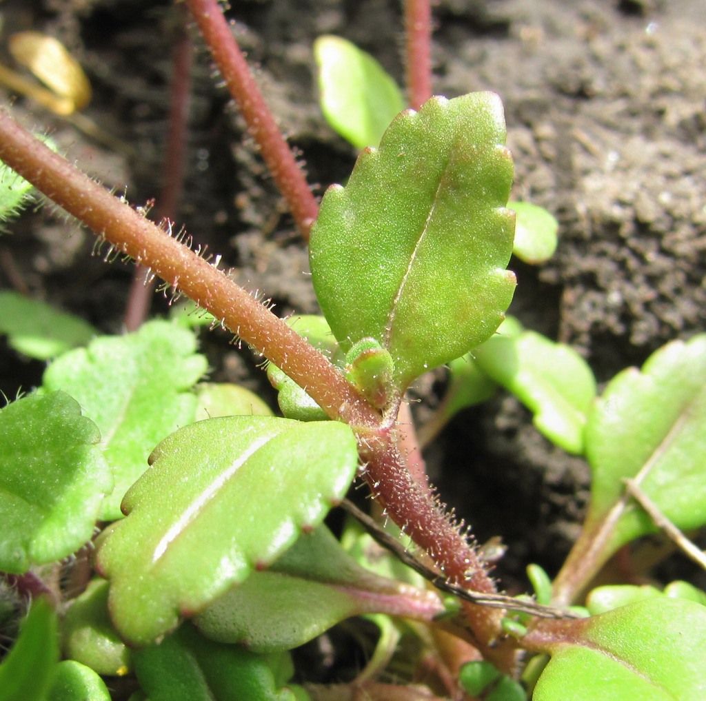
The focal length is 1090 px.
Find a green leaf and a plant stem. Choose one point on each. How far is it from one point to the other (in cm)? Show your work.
Green leaf: pixel (420, 236), depth: about 3.5 cm
Plant stem: pixel (169, 166), depth: about 5.3 cm
Offset in the image plane: about 1.2 cm
Depth offset = 5.3 - 3.5 = 1.8 cm
Distance = sqrt(offset in the image plane^2 + depth offset^2) = sqrt(1.2^2 + 1.8^2) = 2.2 cm
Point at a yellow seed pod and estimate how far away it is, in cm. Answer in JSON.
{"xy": [52, 70], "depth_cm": 5.5}
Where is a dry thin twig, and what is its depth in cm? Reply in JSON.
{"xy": [444, 584], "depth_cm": 3.6}
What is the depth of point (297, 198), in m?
0.043
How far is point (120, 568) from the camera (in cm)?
3.1
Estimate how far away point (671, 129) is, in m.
0.050
